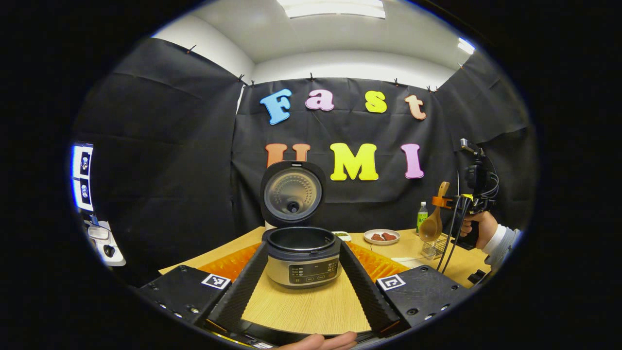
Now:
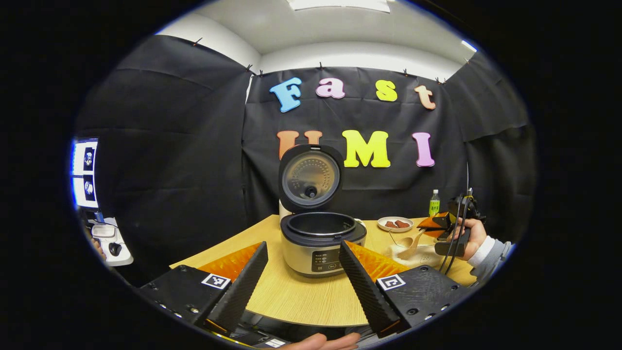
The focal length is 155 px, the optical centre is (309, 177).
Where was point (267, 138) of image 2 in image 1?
[255, 151]
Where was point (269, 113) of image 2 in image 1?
[259, 124]
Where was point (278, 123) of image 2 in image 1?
[267, 135]
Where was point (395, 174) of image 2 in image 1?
[383, 187]
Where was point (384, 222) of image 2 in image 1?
[370, 235]
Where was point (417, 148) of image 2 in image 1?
[406, 160]
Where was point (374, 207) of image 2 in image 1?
[361, 219]
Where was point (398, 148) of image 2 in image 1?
[386, 161]
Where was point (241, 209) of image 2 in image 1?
[230, 220]
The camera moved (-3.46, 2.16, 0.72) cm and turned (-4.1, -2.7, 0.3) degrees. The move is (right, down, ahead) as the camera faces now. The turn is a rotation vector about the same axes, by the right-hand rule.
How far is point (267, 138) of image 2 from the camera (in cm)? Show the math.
Same point in image 1: (255, 151)
Lens distortion: too large to triangulate
Estimated depth ≈ 100.4 cm
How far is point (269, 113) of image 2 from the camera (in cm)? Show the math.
Same point in image 1: (259, 124)
Lens distortion: too large to triangulate
Estimated depth ≈ 102.7 cm
